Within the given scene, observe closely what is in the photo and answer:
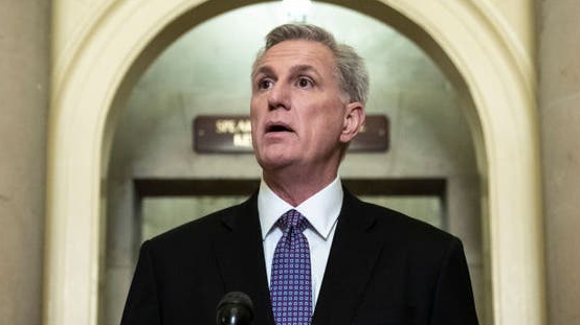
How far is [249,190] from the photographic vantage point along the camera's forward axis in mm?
6237

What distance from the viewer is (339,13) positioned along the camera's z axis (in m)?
6.23

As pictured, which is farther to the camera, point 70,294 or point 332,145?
point 70,294

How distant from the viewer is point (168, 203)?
25.0 feet

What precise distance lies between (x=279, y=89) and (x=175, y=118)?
3765 millimetres

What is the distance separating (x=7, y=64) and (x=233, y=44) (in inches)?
111

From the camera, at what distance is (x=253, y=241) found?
2158 millimetres

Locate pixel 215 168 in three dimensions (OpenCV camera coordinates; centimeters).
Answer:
(-49, 4, 592)

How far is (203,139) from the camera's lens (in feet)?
19.5

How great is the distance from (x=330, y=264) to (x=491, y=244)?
1.81 m

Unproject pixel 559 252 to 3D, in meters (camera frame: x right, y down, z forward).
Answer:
(0.99, 0.33, 3.32)

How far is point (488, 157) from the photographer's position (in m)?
3.77

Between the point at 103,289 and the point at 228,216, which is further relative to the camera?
the point at 103,289

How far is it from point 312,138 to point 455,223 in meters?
3.63

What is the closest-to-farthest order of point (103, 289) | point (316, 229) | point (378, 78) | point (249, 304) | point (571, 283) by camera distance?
point (249, 304), point (316, 229), point (571, 283), point (103, 289), point (378, 78)

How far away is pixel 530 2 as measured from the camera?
3.88 metres

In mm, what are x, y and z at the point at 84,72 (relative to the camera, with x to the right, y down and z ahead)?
(-876, -382, 3891)

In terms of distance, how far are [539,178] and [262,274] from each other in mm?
1957

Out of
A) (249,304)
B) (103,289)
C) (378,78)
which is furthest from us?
(378,78)

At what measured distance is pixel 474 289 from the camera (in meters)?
5.65

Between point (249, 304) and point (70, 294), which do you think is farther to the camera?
point (70, 294)

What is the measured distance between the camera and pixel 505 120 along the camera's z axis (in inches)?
150

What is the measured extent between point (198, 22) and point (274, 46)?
176cm
